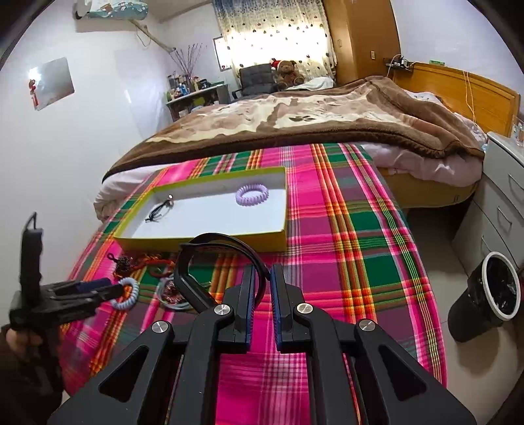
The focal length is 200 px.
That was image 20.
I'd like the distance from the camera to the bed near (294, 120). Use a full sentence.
The camera is separated from the bed near (294, 120) by 34.1 inches.

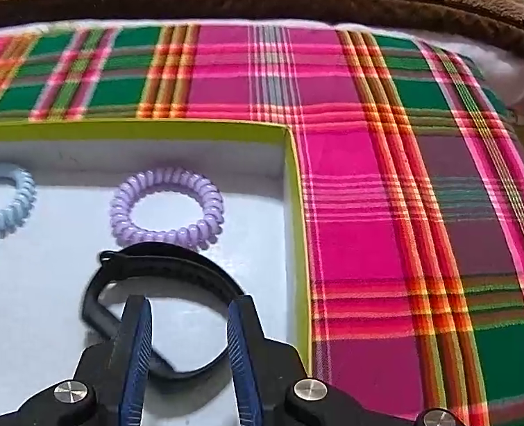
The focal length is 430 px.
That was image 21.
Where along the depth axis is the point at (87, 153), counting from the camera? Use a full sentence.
The picture puts the point at (87, 153) at a depth of 8.1 inches.

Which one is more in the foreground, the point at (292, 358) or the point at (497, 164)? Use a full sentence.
Out of the point at (292, 358) and the point at (497, 164), closest to the camera is the point at (292, 358).

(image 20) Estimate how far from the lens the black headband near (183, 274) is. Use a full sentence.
The z-distance from the camera to the black headband near (183, 274) is 4.8 inches.

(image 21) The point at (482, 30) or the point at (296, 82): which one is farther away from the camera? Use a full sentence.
Out of the point at (482, 30) and the point at (296, 82), the one further from the camera is the point at (482, 30).

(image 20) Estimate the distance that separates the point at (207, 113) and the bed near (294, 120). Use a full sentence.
The direct distance between the point at (207, 113) and the bed near (294, 120) works out to 34.5 inches.

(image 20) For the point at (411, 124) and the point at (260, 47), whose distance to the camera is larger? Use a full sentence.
Of the point at (411, 124) and the point at (260, 47), the one with the larger depth is the point at (260, 47).

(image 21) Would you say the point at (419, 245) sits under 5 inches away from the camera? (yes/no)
no

